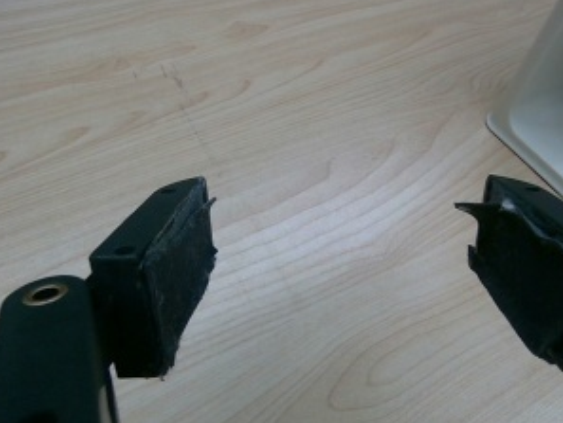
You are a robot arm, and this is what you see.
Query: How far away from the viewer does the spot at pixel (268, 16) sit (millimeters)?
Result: 370 millimeters.
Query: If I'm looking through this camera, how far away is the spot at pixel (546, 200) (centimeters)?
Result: 8.7 centimeters.
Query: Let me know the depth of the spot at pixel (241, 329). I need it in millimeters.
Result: 207 millimeters.
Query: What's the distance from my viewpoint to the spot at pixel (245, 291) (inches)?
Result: 8.6 inches.
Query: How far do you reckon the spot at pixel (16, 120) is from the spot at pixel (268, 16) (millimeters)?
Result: 215 millimeters.
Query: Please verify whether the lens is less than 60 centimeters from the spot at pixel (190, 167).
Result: Yes.
